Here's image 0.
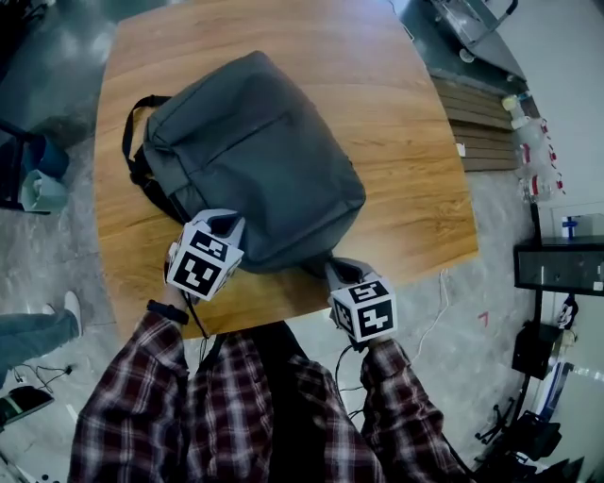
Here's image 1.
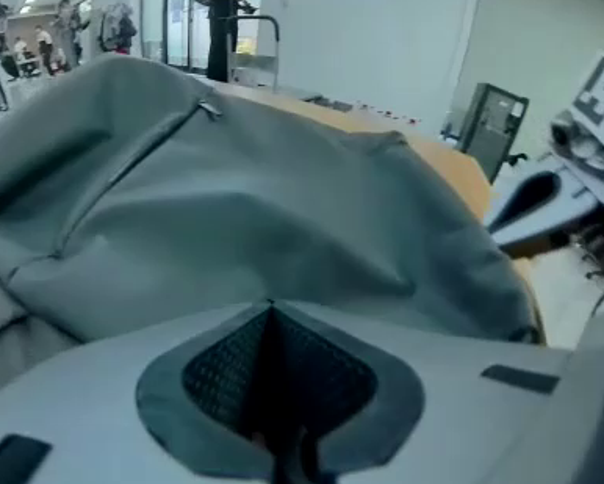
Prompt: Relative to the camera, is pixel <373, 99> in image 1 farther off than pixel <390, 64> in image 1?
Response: Yes.

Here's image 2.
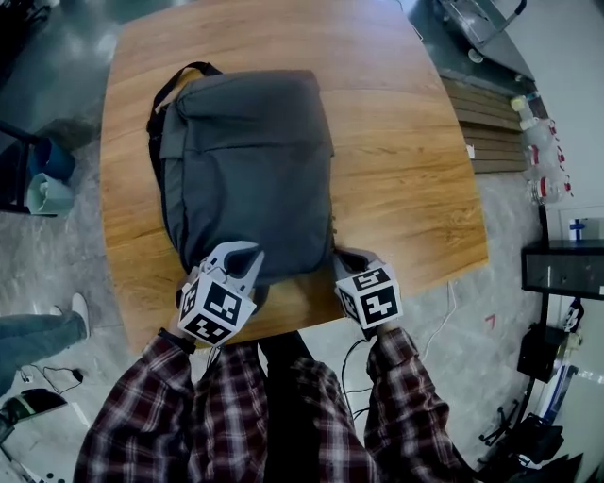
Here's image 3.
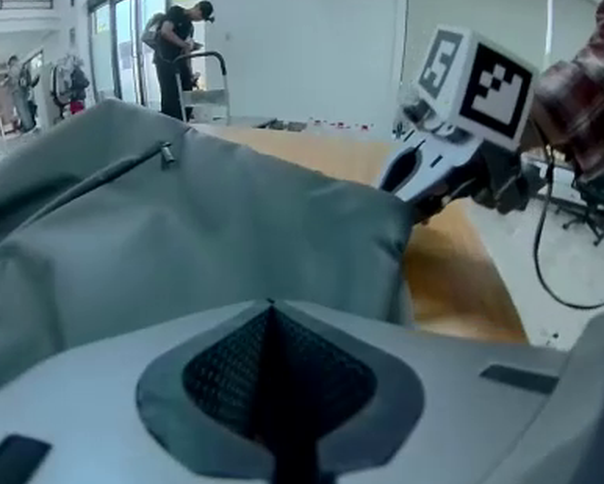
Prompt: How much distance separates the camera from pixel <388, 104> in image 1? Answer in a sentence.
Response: The camera sees pixel <388, 104> in image 1 at a depth of 224 cm.

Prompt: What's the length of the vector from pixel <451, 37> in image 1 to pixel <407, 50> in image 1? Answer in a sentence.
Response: The real-world distance between pixel <451, 37> in image 1 and pixel <407, 50> in image 1 is approximately 47 cm.

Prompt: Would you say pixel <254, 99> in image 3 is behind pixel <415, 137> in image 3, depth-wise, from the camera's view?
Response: Yes.

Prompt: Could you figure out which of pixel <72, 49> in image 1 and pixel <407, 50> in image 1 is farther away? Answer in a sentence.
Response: Checking pixel <72, 49> in image 1 against pixel <407, 50> in image 1, the farther from the camera turns out to be pixel <72, 49> in image 1.

